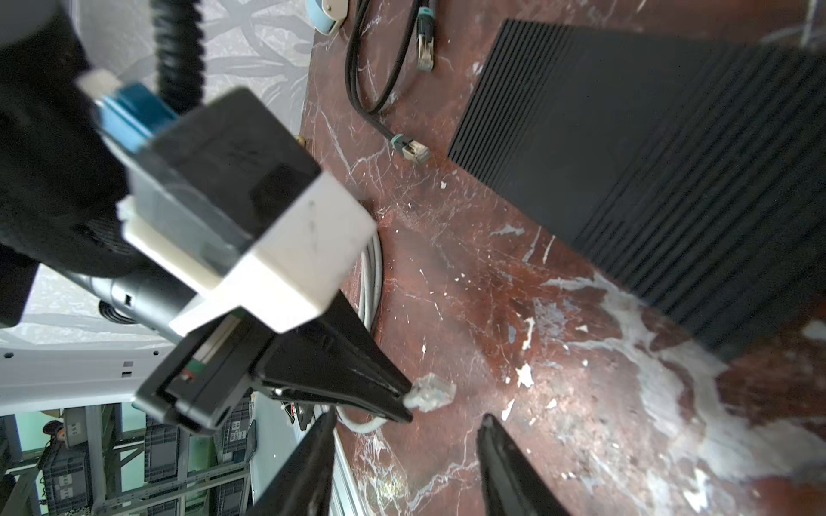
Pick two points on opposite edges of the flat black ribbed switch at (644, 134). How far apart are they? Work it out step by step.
Actual size: about 7.6 cm
Opposite edges: (630, 290), (654, 36)
Size in the image = sqrt((654 - 630)^2 + (290 - 36)^2) = 255 px
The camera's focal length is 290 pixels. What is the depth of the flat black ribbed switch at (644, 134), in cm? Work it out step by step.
Distance from the camera = focal length * actual size / size in the image = 290 * 7.6 / 255 = 8.6 cm
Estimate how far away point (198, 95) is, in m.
0.069
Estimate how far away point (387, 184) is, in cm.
27.8
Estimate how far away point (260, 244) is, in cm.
6.1
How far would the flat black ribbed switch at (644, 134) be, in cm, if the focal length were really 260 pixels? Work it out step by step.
Distance from the camera = focal length * actual size / size in the image = 260 * 7.6 / 255 = 7.7 cm
